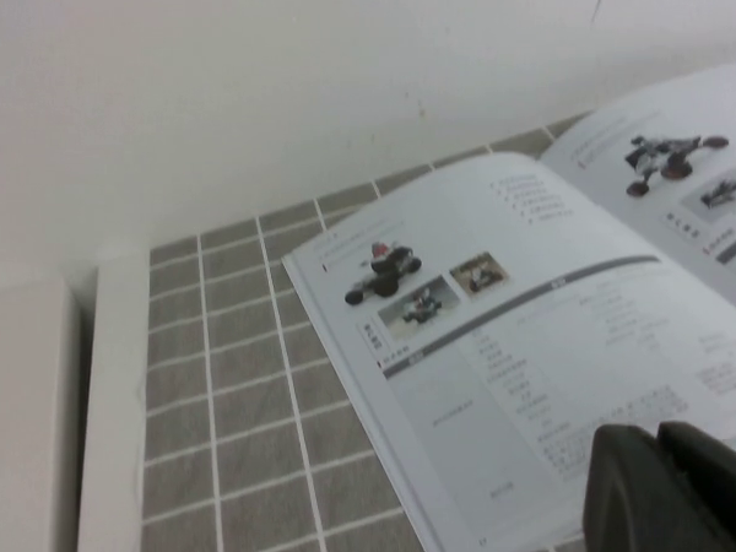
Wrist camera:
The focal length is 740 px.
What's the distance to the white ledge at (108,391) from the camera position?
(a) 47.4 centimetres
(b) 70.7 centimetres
(a)
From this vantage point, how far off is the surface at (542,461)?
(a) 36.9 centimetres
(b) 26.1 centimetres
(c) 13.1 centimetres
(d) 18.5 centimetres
(a)
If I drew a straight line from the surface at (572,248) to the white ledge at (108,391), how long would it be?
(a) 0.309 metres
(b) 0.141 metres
(a)
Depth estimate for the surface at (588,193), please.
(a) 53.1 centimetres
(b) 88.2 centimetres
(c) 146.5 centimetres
(a)
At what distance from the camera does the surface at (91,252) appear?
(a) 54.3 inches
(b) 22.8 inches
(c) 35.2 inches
(b)
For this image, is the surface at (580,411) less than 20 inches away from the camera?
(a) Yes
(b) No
(a)
